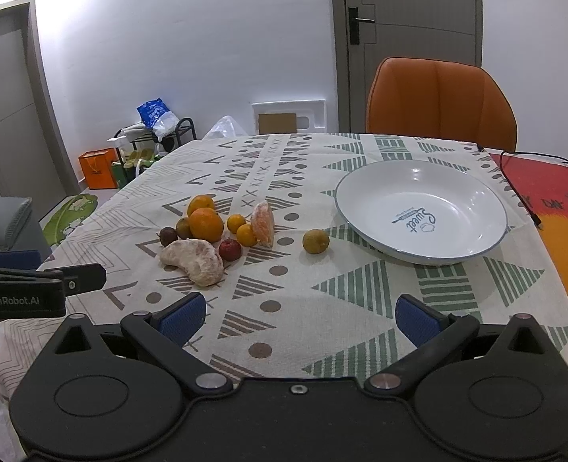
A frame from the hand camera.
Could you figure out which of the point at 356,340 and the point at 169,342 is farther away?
The point at 356,340 is deeper.

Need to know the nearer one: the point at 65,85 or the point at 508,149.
The point at 508,149 is closest.

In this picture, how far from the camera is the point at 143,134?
Depth: 1889 millimetres.

